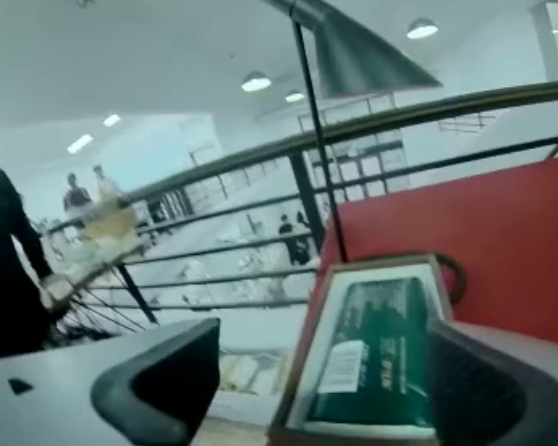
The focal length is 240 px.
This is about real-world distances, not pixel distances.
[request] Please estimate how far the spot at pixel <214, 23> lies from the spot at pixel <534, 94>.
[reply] Around 4631 mm.
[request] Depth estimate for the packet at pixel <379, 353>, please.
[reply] Around 168 mm.
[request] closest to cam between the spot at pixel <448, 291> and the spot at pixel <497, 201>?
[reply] The spot at pixel <448, 291>.
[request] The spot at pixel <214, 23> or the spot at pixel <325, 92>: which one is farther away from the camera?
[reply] The spot at pixel <214, 23>.
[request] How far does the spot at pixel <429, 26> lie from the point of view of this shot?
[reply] Around 2777 mm.
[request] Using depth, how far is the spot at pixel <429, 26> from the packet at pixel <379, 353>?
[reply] Around 4798 mm.
